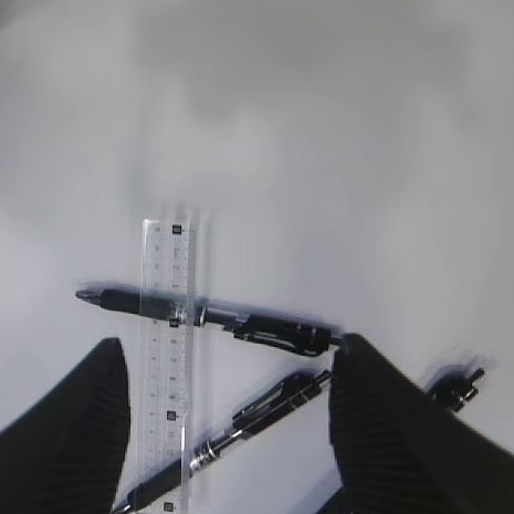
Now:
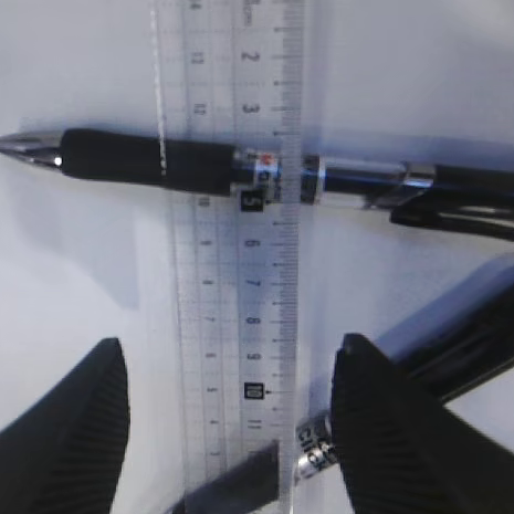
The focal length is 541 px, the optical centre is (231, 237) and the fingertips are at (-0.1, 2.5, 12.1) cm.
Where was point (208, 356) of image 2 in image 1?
[151, 395]
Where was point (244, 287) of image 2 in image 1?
[169, 361]
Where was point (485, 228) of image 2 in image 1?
[272, 343]
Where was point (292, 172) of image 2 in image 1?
[190, 312]
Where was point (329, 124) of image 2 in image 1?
[212, 295]
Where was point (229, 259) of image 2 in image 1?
[163, 348]
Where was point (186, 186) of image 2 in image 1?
[148, 315]
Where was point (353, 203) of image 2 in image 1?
[218, 328]
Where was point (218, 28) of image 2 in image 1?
[164, 256]
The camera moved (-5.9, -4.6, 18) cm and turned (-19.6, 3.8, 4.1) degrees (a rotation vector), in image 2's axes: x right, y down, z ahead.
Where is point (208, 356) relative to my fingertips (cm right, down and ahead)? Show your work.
Match in image 1: (151, 395)
Lens distortion: small
Without the rotation = (151, 395) rotated by (19.6, -3.8, -4.1) degrees = (122, 213)
Shift in y = 213 - 356 = -143 px
Pixels from centre = 213 - 237 = -24 px
Depth = (focal length * move down - pixels from centre * move ahead) / shift = (541 * (-4.6) - (-24) * 18) / (-143) = (-2488.6 - (-432)) / (-143) = -2056.6 / (-143) = 14.4 cm
Right of the camera = (x - centre x) * depth / focal length = (208 - 231) * 14.4 / 541 = -0.6 cm
Down from the camera = (y - centre y) * depth / focal length = (356 - 237) * 14.4 / 541 = 3.2 cm
From the fingertips = (right, down, depth) - fingertips = (-0.6, 3.2, 14.4) - (-0.1, 2.5, 12.1) = (-0.5, 0.7, 2.3) cm
Between the fingers? no
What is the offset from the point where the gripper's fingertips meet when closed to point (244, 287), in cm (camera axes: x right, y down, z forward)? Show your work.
Match in image 1: (169, 361)
Lens distortion: small
Without the rotation = (169, 361) rotated by (19.6, -3.8, -4.1) degrees = (136, 179)
Shift in x = 136 - 244 = -108 px
Pixels from centre = 136 - 231 = -95 px
Depth = (focal length * move right - pixels from centre * move ahead) / shift = (541 * (-5.9) - (-95) * 18) / (-108) = (-3191.9 - (-1710)) / (-108) = -1481.9 / (-108) = 13.7 cm
Right of the camera = (x - centre x) * depth / focal length = (244 - 231) * 13.7 / 541 = 0.3 cm
Down from the camera = (y - centre y) * depth / focal length = (287 - 237) * 13.7 / 541 = 1.3 cm
From the fingertips = (right, down, depth) - fingertips = (0.3, 1.3, 13.7) - (-0.1, 2.5, 12.1) = (0.4, -1.2, 1.6) cm
Between the fingers? no
